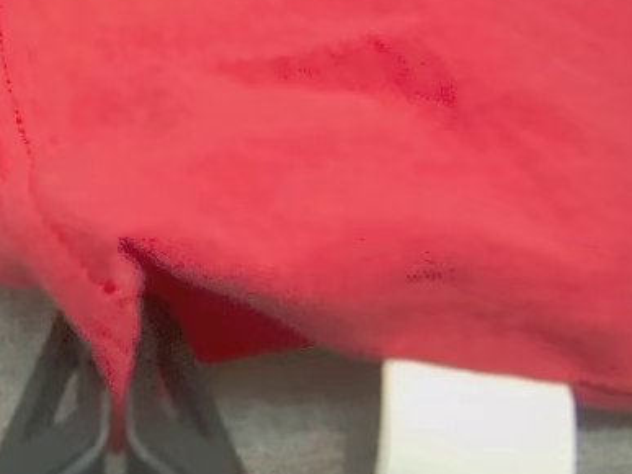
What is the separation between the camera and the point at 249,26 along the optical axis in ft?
0.49

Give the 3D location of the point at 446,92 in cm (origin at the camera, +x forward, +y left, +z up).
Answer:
(13.9, -2.0, 2.3)

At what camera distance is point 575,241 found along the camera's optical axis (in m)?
0.13

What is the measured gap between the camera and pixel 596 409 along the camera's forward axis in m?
0.13

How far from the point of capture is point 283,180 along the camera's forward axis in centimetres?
11.5

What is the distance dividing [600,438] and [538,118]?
0.164 ft

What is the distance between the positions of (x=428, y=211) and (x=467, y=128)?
0.03 m

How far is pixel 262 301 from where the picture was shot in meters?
0.10

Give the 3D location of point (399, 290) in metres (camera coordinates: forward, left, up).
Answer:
(0.111, -0.010, -0.007)

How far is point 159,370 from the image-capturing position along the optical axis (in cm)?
9.2

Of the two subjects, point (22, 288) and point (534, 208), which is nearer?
point (22, 288)

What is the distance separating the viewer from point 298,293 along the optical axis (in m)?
0.10

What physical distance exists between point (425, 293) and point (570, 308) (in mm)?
22

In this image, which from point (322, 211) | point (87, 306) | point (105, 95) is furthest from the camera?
point (105, 95)

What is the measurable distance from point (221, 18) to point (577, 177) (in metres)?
0.07

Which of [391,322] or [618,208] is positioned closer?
[391,322]

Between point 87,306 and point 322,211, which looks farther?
point 322,211

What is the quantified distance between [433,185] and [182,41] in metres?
0.05

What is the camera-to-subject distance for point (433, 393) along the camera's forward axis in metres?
0.11

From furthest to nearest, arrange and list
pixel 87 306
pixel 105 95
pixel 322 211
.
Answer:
pixel 105 95 → pixel 322 211 → pixel 87 306

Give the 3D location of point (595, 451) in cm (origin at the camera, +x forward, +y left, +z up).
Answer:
(12.6, -3.9, -3.1)

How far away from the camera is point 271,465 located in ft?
0.35
